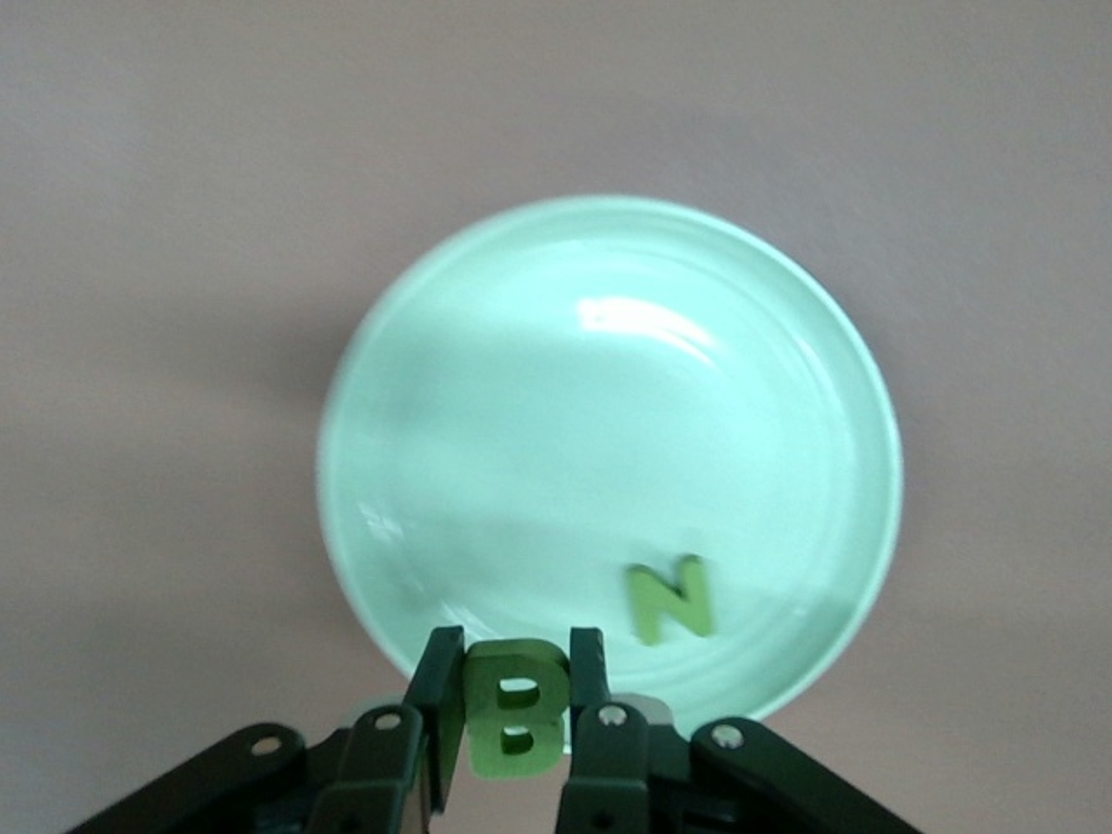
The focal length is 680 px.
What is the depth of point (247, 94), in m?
0.240
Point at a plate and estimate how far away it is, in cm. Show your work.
Location: (608, 417)
Edges: (330, 393), (899, 515)
Apparent span = √((899 − 330)² + (515 − 393)²) = 582 px
Actual span ≈ 19.6 cm
Depth = focal length × actual span ÷ apparent span = 680 × 19.6 ÷ 582 = 22.9 cm
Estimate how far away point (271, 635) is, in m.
0.272
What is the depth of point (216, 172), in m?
0.245
